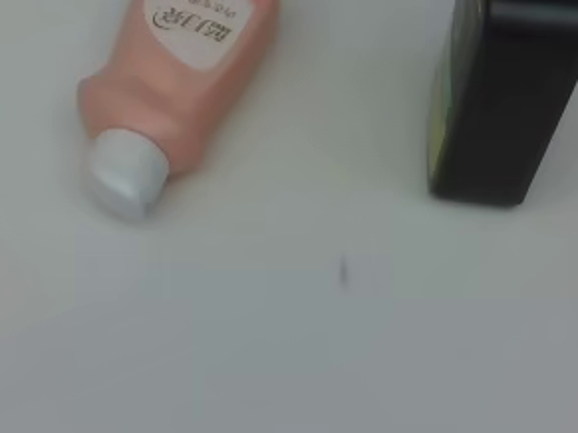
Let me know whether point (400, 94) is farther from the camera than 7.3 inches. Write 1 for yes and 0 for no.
1
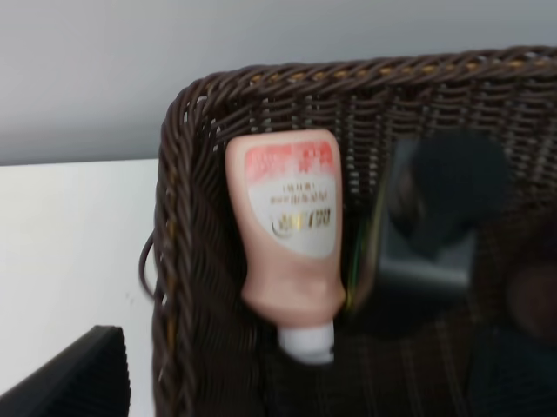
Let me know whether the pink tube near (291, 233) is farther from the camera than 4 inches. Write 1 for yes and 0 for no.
1
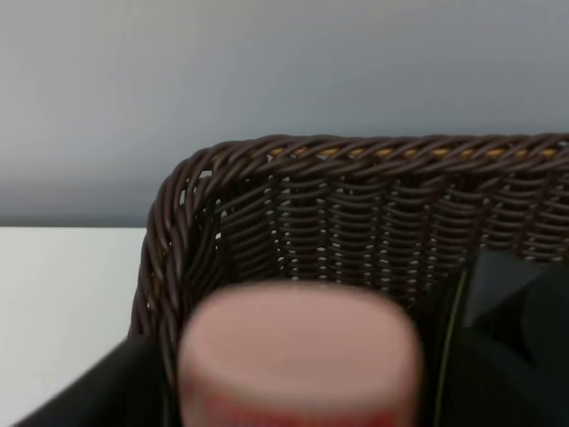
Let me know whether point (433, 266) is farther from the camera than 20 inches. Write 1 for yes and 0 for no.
0
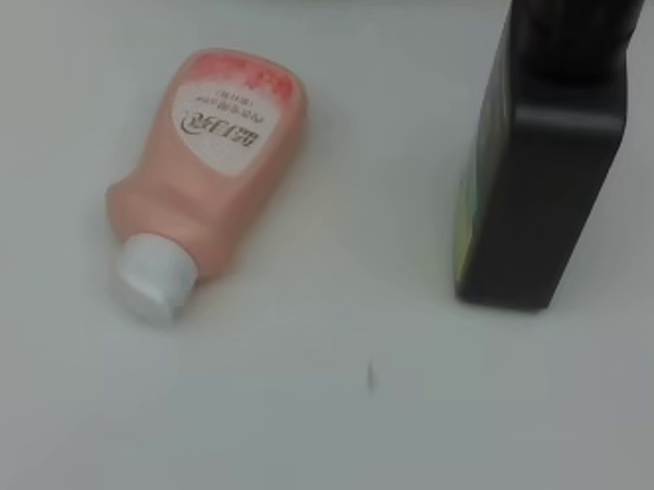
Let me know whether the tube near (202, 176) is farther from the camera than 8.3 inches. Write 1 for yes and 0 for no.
1
